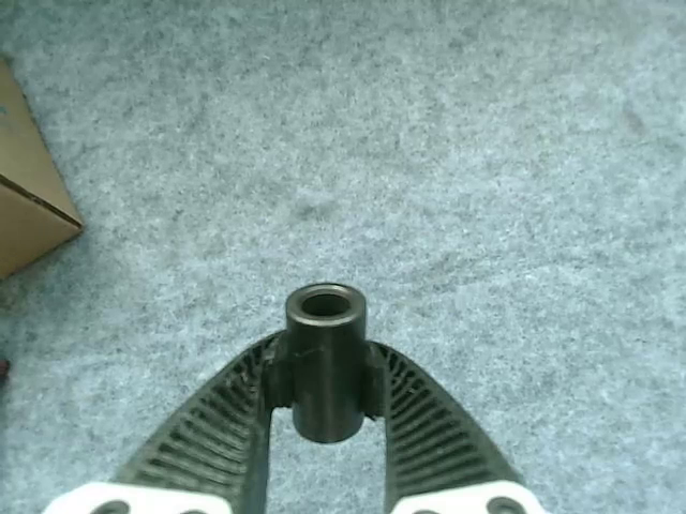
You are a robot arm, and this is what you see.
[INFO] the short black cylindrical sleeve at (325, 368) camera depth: 4.1 inches
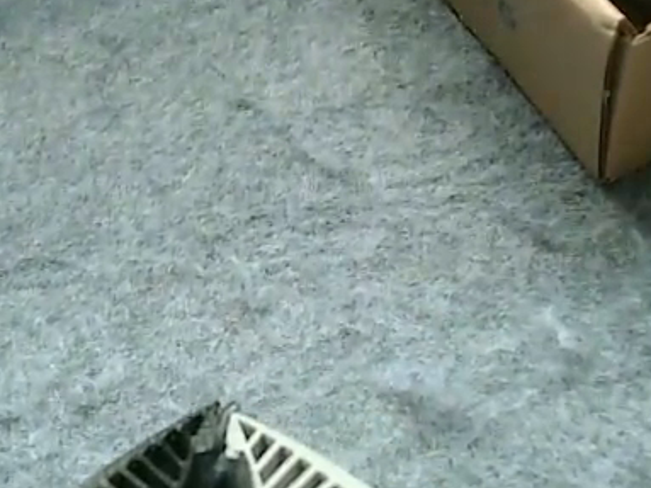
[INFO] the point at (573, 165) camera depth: 7.6 inches
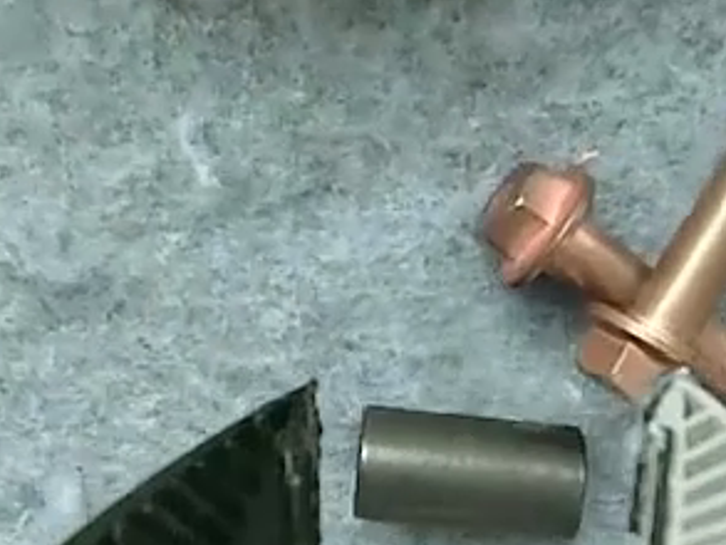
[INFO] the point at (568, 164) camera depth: 6.8 inches
